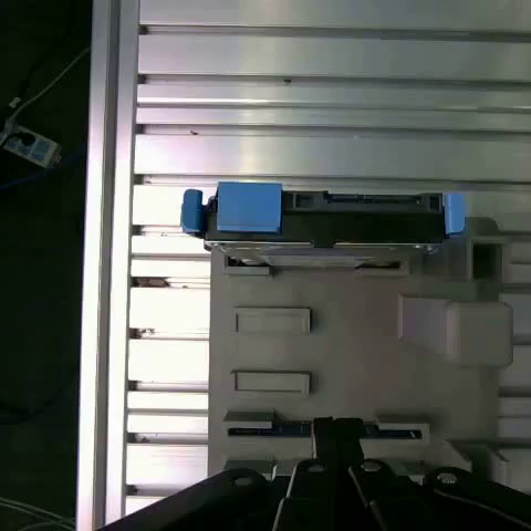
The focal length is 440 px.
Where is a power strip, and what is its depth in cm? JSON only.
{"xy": [42, 154], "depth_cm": 114.5}
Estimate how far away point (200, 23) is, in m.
0.344
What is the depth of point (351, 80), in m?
0.343
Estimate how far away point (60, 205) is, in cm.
115.5
